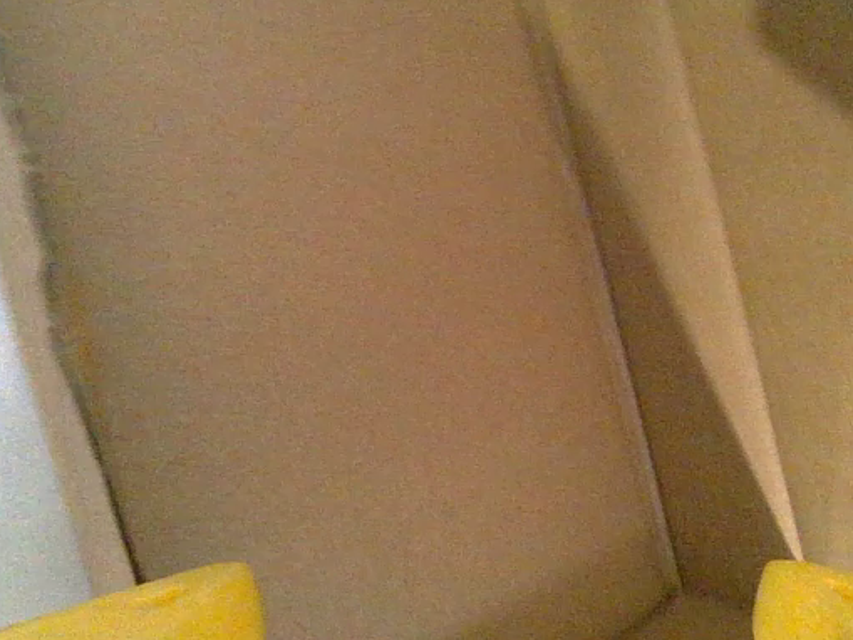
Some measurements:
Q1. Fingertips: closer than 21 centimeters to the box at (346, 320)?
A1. yes

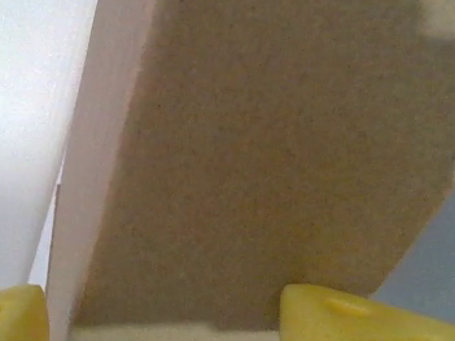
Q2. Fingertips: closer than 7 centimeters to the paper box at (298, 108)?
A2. yes

